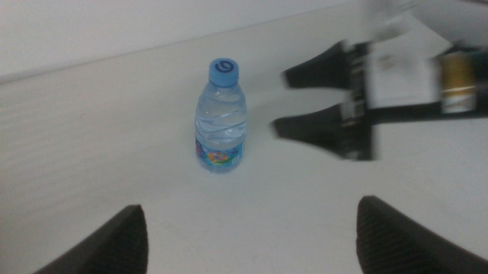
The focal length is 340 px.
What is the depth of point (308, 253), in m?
0.407
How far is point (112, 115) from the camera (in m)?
0.535
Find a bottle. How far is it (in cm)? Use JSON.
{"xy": [221, 115], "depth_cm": 37.5}
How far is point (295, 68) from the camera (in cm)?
35.5
